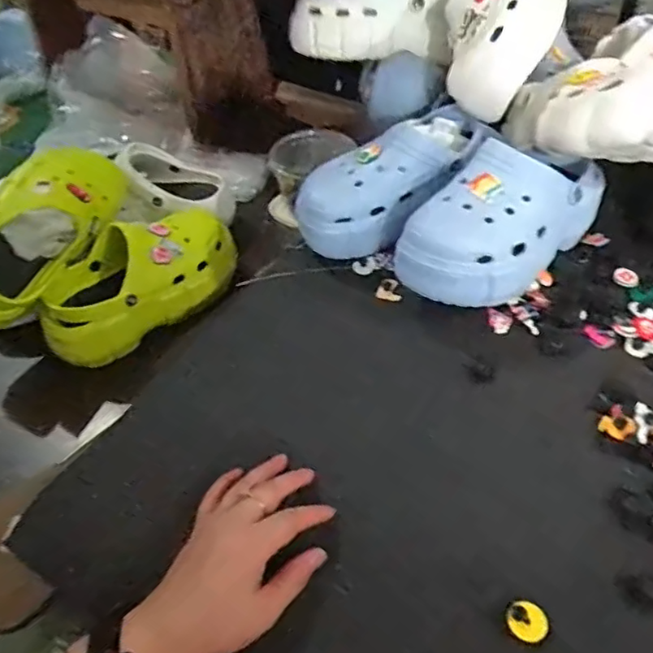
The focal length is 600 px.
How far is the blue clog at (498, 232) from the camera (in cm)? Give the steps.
Edges: (590, 161), (446, 305)
Real size: about 20.6 cm
Apparent size = sqrt((590 - 446)^2 + (305 - 161)^2) = 204 px
Distance from the camera = focal length * real size / apparent size = 600 * 20.6 / 204 = 60.6 cm
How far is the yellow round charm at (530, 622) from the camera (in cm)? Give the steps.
Edges: (504, 623), (550, 623)
Real size: about 3.1 cm
Apparent size = 550 - 504 = 46 px
Distance from the camera = focal length * real size / apparent size = 600 * 3.1 / 46 = 40.4 cm
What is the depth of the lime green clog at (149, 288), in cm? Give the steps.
Edges: (44, 340), (227, 227)
Real size: about 26.7 cm
Apparent size = sqrt((227 - 44)^2 + (340 - 227)^2) = 215 px
Distance from the camera = focal length * real size / apparent size = 600 * 26.7 / 215 = 74.5 cm
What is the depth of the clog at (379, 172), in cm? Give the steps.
Edges: (301, 234), (488, 133)
Real size: about 23.3 cm
Apparent size = sqrt((488 - 301)^2 + (234 - 133)^2) = 213 px
Distance from the camera = focal length * real size / apparent size = 600 * 23.3 / 213 = 65.6 cm
